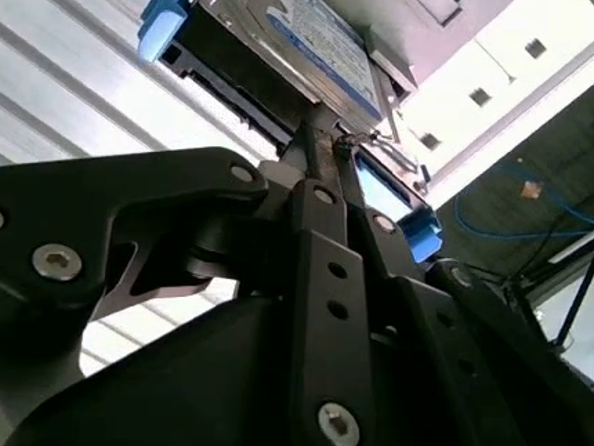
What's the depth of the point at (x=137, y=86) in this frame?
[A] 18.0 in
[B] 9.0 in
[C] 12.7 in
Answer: [C] 12.7 in
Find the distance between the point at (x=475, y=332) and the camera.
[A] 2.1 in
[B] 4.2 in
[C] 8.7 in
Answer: [B] 4.2 in
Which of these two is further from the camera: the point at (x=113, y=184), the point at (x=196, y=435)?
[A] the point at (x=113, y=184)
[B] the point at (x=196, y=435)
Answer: [A] the point at (x=113, y=184)
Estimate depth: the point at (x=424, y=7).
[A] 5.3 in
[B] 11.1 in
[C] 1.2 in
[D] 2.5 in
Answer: [B] 11.1 in
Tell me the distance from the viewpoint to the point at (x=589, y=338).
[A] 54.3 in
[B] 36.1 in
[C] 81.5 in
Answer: [A] 54.3 in
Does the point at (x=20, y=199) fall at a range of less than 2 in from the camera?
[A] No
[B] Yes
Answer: [A] No
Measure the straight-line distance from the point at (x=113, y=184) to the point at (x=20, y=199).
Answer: 0.6 in
